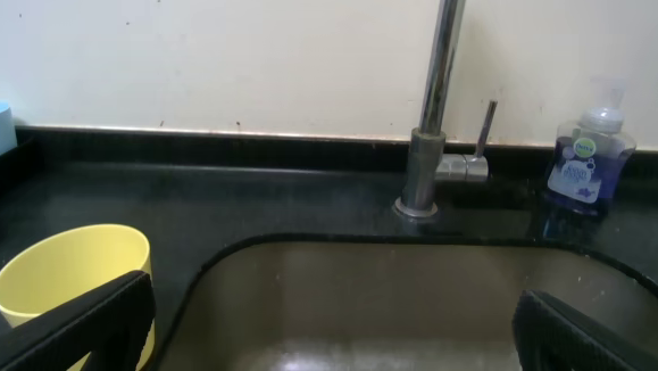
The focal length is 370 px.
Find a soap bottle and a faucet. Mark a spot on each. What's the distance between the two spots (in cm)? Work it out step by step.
Soap bottle: at (593, 148), depth ≈ 34.2 cm
Faucet: at (432, 166), depth ≈ 33.1 cm
Offset in the image plane ≈ 15.5 cm
Depth offset = 34.2 - 33.1 = 1.1 cm
Straight-line distance = √(offset in the image plane² + depth offset²) = √(15.5² + 1.1²) = 15.5 cm
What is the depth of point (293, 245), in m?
0.33
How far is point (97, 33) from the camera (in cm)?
39.7
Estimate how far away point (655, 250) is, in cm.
32.0
